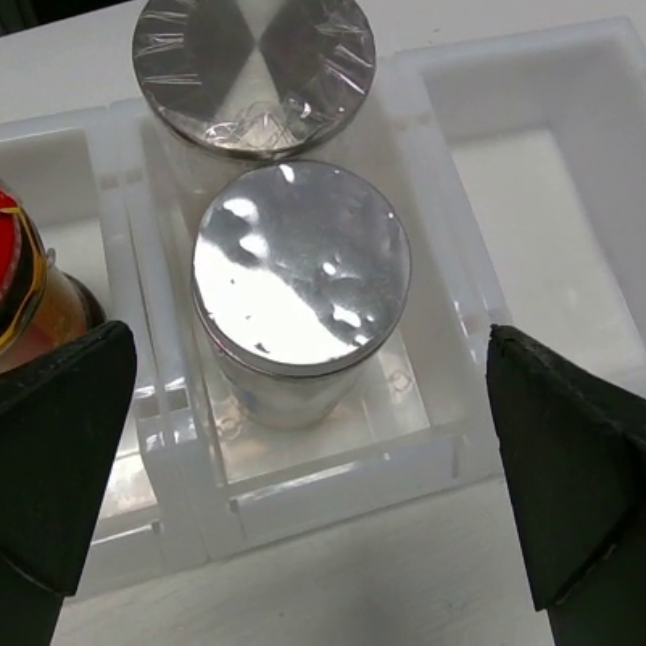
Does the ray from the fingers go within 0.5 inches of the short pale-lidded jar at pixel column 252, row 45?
no
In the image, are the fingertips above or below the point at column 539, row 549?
above
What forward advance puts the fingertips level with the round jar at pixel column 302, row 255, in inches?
0.9
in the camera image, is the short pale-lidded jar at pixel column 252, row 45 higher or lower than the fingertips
higher
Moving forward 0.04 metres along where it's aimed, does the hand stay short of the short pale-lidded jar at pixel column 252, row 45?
yes
